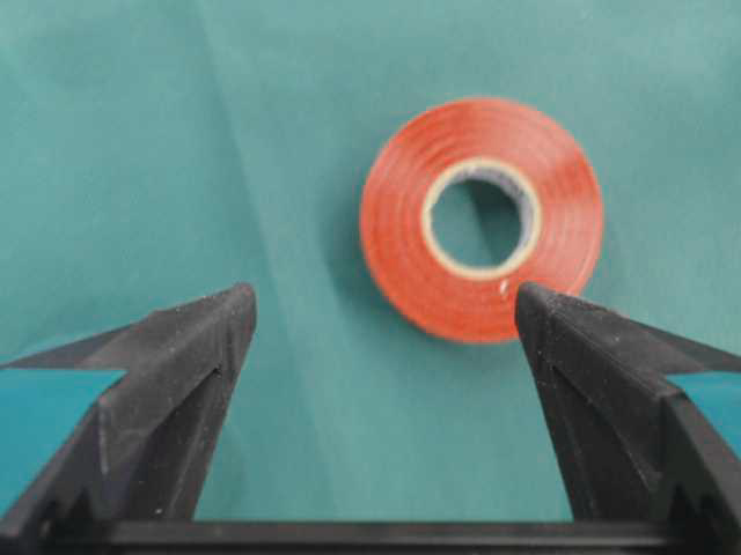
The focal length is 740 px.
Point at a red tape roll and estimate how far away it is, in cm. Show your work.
Location: (498, 141)
Edge pixels: (381, 287), (578, 146)
Span in pixels = √((578 − 381)² + (287 − 146)²) = 242 px
True span ≈ 7.4 cm
Distance = focal length × true span ÷ span in pixels = 740 × 7.4 ÷ 242 = 22.6 cm
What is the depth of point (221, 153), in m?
0.24
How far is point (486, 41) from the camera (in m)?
0.25
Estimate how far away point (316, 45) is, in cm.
24.8
